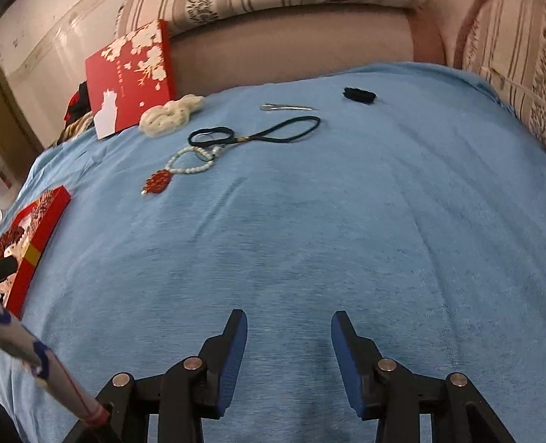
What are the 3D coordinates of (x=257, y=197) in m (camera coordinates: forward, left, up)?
(0.228, 0.014, 0.023)

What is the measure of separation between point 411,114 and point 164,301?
35.9 cm

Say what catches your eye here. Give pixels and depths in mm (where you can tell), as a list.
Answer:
- sofa [292,39]: 436 mm
- slim metal clip [288,107]: 341 mm
- dark looped cord [270,139]
- red pendant [157,182]: 271 mm

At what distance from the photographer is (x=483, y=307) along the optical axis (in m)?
0.112

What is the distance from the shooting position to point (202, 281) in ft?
0.590

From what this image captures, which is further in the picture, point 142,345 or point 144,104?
point 144,104

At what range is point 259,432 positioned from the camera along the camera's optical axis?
0.330 ft

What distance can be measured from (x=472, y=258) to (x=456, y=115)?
26.1cm

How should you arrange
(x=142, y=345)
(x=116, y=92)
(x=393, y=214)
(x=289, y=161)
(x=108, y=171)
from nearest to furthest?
1. (x=142, y=345)
2. (x=393, y=214)
3. (x=289, y=161)
4. (x=108, y=171)
5. (x=116, y=92)

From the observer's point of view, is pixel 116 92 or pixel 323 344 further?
pixel 116 92

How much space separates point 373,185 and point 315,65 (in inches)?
16.20

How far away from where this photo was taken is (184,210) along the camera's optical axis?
239 millimetres

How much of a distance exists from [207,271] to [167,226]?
0.079m

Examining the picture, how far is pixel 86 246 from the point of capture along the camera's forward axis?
0.244m

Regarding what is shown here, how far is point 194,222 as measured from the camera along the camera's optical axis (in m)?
0.225

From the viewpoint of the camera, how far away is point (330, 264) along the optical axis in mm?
166

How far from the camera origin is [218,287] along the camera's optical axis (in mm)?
174

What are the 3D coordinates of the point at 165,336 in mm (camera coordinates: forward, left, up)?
(153, 79, -80)
